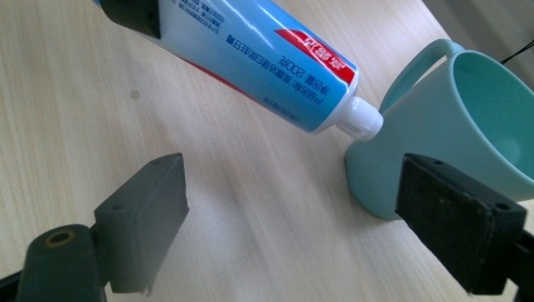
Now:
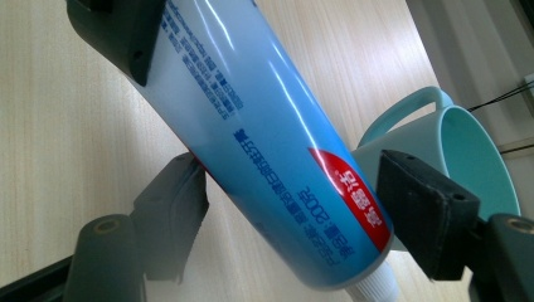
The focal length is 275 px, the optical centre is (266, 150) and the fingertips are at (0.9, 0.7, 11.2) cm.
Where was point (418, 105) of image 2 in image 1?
[429, 62]
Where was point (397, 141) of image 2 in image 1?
[410, 102]
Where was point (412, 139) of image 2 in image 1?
[426, 94]
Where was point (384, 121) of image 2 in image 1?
[397, 88]
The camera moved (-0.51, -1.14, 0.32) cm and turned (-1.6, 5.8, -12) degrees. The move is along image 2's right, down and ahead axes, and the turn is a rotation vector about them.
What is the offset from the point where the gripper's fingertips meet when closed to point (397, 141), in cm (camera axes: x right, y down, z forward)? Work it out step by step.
In image 1: (410, 102)
Lens distortion: small
With the camera's turn undone = (410, 102) rotated by (1.6, -5.8, 12) degrees = (384, 123)
Parallax in y = 123 - 141 = -18 px
Pixels from centre = 123 - 150 = -27 px
Depth = (focal length * move down - pixels from centre * move ahead) / parallax = (275 * (-1.14) - (-27) * 0.32) / (-18) = (-313.5 - (-8.64)) / (-18) = -304.86 / (-18) = 16.9 cm
Right of the camera = (x - centre x) * depth / focal length = (397 - 266) * 16.9 / 275 = 8.1 cm
Down from the camera = (y - centre y) * depth / focal length = (141 - 150) * 16.9 / 275 = -0.6 cm
Offset = (right, down, depth) - fingertips = (8.1, -0.6, 16.9) - (0.9, 0.7, 11.2) = (7.2, -1.3, 5.7) cm
Would closing now pinch that exact spot? no
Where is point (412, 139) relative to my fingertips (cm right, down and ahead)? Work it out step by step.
In image 1: (426, 94)
Lens distortion: small
With the camera's turn undone = (426, 94) rotated by (1.6, -5.8, 12) degrees = (400, 119)
Parallax in y = 119 - 139 = -20 px
Pixels from centre = 119 - 150 = -31 px
Depth = (focal length * move down - pixels from centre * move ahead) / parallax = (275 * (-1.14) - (-31) * 0.32) / (-20) = (-313.5 - (-9.92)) / (-20) = -303.58 / (-20) = 15.2 cm
Right of the camera = (x - centre x) * depth / focal length = (412 - 266) * 15.2 / 275 = 8.1 cm
Down from the camera = (y - centre y) * depth / focal length = (139 - 150) * 15.2 / 275 = -0.6 cm
Offset = (right, down, depth) - fingertips = (8.1, -0.6, 15.2) - (0.9, 0.7, 11.2) = (7.2, -1.3, 4.0) cm
Would closing now pinch that exact spot? no
